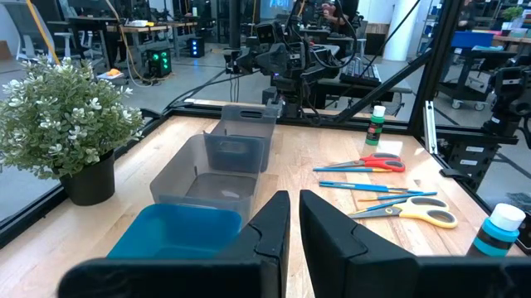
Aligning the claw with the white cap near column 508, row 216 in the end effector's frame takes 27.0 cm right and 12.2 cm down.
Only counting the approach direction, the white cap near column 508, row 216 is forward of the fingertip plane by 17.0 cm.
